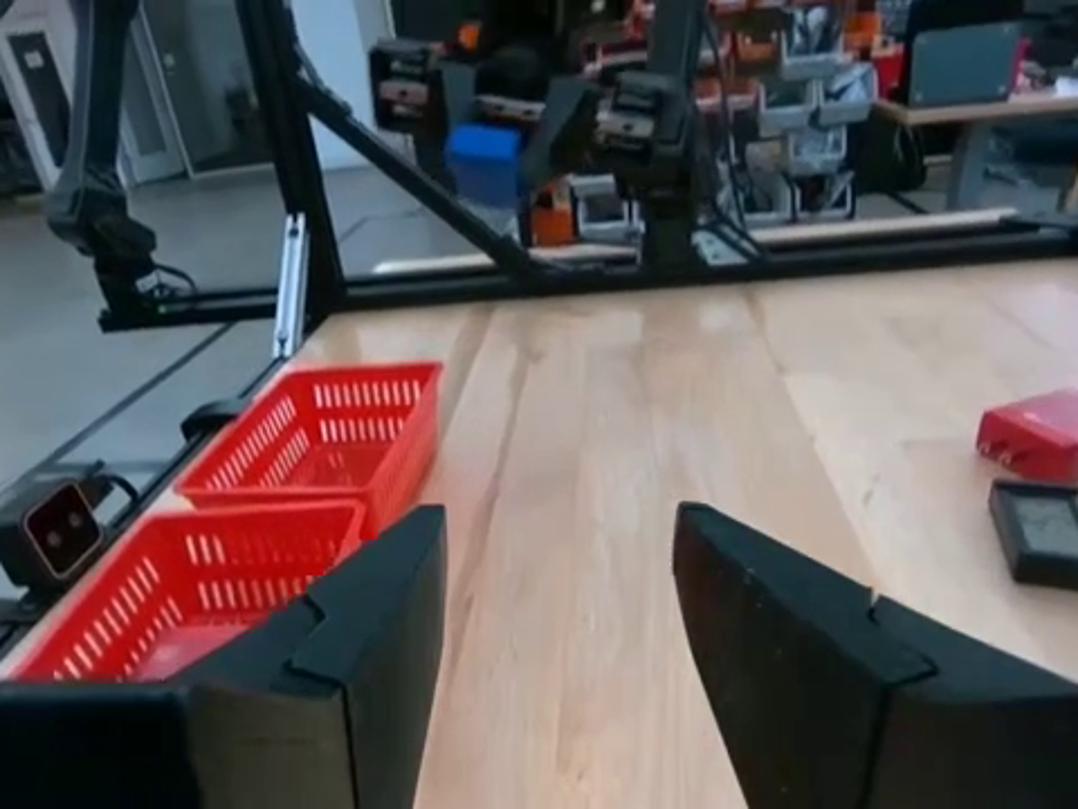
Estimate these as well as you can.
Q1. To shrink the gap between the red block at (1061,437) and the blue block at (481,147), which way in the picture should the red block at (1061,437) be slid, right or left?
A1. Left

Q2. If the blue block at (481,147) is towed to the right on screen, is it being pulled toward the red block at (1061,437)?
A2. Yes

